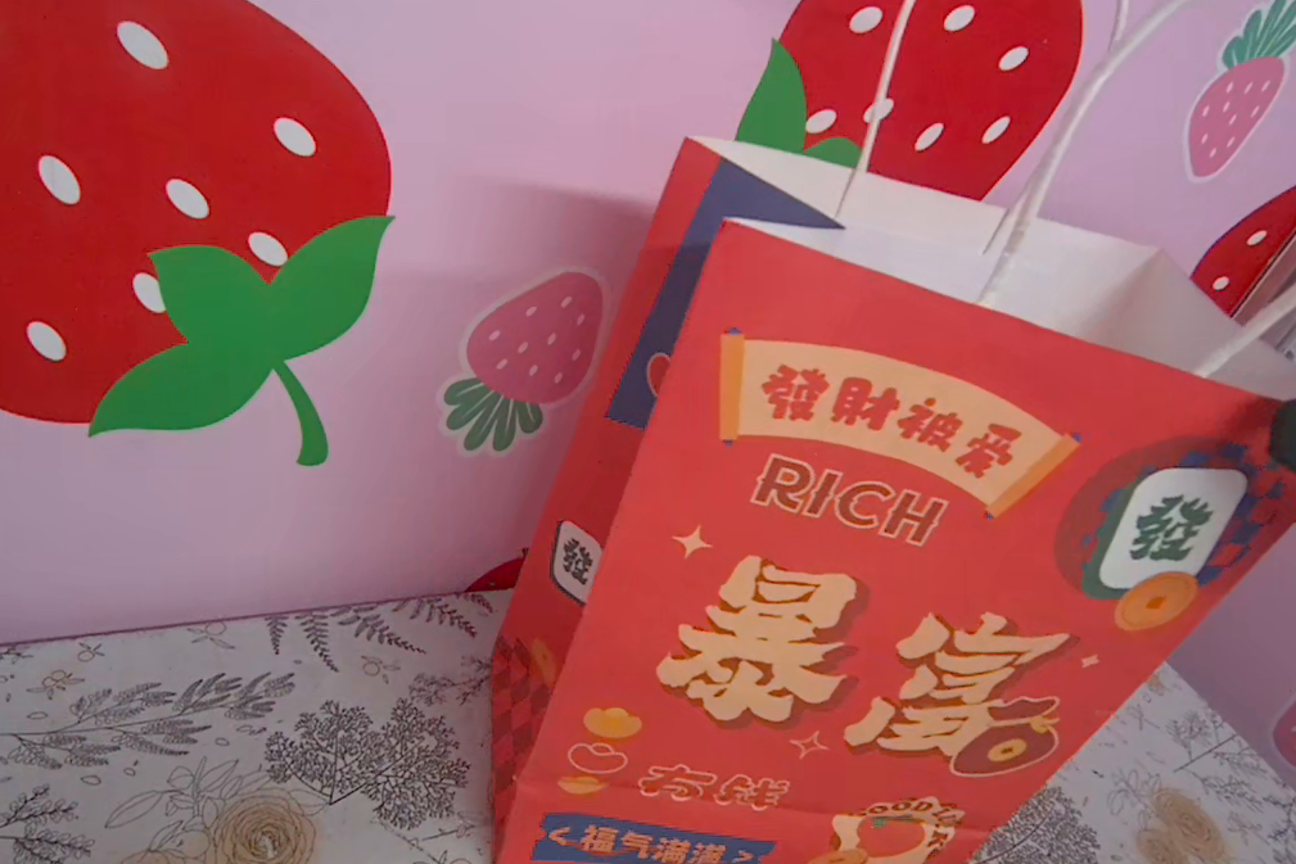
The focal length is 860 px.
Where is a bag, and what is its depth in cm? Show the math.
Location: (917, 492)
Edges: (626, 296), (1277, 536)
Size in the image = sqrt((1277 - 626)^2 + (536 - 296)^2) = 694 px
Real size ≈ 20.7 cm
Depth = focal length * real size / size in the image = 860 * 20.7 / 694 = 25.7 cm
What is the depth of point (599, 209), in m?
0.35
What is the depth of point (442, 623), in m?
0.43
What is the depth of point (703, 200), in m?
0.26
